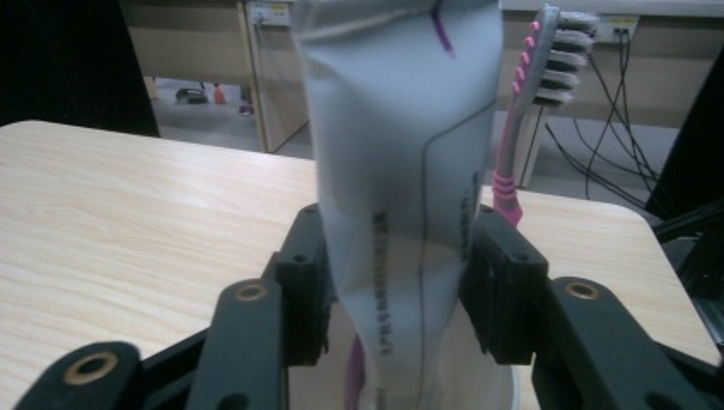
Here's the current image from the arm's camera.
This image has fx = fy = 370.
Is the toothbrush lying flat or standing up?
Standing up, bristles at the top
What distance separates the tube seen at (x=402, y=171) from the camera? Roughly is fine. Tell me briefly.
The tube seen at (x=402, y=171) sits about 4 cm away.
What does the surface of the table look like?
It has a light wood-grain pattern.
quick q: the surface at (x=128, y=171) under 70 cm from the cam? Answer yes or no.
Yes.
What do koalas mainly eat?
Eucalyptus leaves
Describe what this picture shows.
A black gripper is around a pale squeeze tube, with a pink and grey toothbrush behind it and a light wooden table below.
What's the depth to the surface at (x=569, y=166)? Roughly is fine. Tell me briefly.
Roughly 169 cm.
